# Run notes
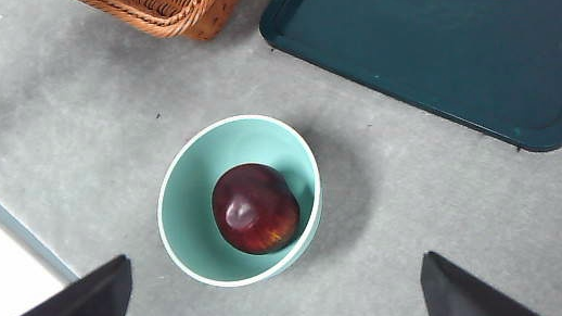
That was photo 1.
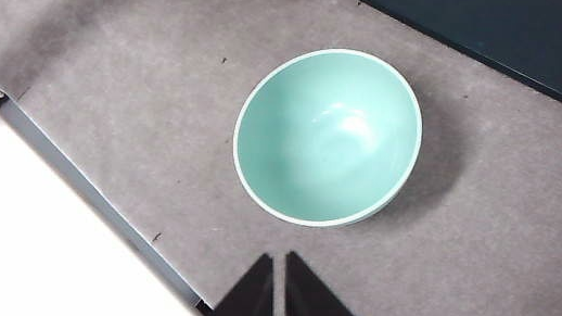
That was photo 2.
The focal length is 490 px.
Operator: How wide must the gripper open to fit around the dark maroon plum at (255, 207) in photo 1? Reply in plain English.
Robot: Edge to edge, the dark maroon plum at (255, 207) in photo 1 spans 0.060 m.
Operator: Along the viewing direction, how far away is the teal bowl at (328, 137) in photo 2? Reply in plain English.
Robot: The teal bowl at (328, 137) in photo 2 has a depth from the camera of 0.360 m.
